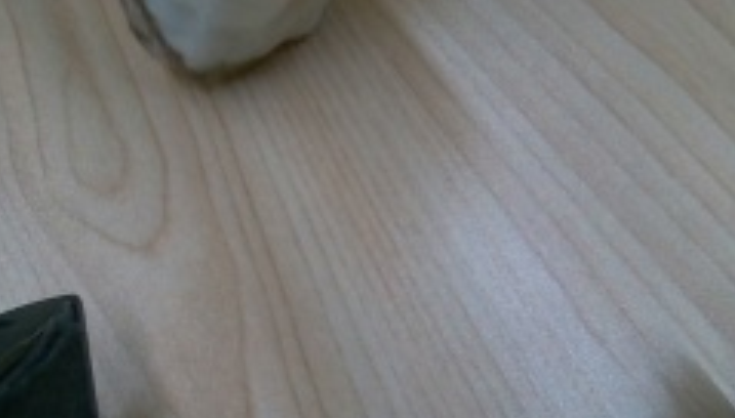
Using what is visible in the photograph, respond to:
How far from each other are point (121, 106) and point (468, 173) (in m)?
0.064

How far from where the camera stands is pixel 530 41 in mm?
134

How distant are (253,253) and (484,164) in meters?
0.043

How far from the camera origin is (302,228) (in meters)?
0.111

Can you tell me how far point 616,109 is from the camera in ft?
0.411

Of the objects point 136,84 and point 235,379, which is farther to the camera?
point 136,84

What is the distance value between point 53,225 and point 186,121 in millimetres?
29

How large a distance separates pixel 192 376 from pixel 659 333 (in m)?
0.071

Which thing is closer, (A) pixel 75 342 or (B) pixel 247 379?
(A) pixel 75 342

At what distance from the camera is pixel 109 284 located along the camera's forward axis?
0.344 feet

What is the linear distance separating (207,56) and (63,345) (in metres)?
0.067

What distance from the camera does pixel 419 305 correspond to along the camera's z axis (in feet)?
0.340

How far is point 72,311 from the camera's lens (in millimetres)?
73

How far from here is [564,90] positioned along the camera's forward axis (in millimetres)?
127

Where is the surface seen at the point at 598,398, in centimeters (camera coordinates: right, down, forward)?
(3.4, 2.8, 9.6)

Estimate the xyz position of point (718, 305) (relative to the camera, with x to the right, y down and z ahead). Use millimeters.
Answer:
(55, 15, 105)

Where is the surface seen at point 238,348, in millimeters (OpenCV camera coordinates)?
(-20, 21, 99)

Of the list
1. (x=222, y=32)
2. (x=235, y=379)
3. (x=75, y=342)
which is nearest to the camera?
(x=75, y=342)

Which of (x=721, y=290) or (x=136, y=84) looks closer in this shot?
(x=721, y=290)

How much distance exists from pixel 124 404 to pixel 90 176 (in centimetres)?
4.2

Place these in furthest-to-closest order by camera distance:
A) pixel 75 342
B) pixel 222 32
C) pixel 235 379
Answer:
pixel 222 32, pixel 235 379, pixel 75 342

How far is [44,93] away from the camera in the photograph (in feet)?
0.412

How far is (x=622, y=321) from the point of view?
0.338 feet
